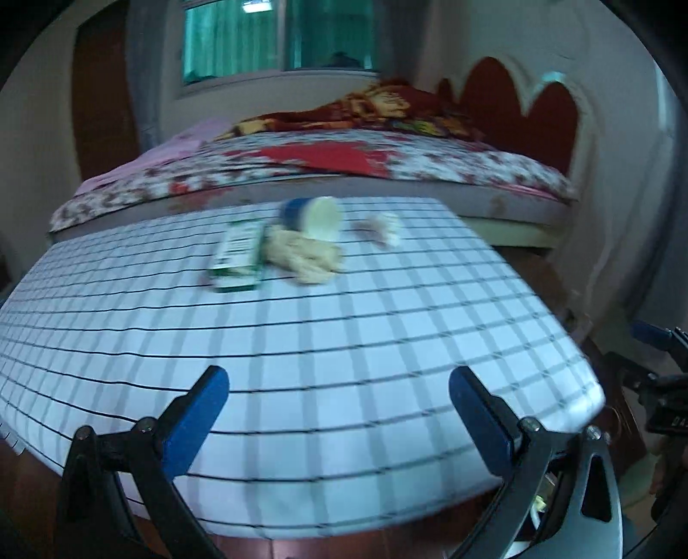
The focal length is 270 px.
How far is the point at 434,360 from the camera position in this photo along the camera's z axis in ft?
0.718

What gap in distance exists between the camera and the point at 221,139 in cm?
104.4

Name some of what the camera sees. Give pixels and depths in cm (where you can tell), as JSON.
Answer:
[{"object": "checked table", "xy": [344, 336], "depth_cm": 24.6}, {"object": "blue band", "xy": [293, 212]}, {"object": "green-and-white carton", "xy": [238, 258], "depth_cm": 28.8}, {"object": "small white wad", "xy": [381, 228], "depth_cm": 36.8}, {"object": "bed", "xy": [387, 164], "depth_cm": 56.5}]

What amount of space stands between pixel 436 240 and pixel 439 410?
0.280 metres

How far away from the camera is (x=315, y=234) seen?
0.354 metres

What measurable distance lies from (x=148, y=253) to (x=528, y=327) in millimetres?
574

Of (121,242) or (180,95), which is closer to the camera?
(121,242)

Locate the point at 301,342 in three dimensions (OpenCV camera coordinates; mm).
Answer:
(-32, 46, 239)

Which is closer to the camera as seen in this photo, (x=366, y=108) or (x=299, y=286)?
(x=299, y=286)

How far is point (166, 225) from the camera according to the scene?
0.457 meters

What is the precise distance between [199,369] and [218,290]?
116 millimetres

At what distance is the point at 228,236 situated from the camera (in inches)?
13.00

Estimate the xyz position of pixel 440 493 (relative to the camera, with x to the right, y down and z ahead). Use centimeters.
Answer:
(7.3, 14.0, 13.4)

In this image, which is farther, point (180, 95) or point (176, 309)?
point (180, 95)

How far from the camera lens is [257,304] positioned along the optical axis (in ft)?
0.921

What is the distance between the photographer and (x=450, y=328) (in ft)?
0.809

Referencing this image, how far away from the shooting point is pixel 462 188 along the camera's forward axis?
1.969ft

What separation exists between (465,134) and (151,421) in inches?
61.91
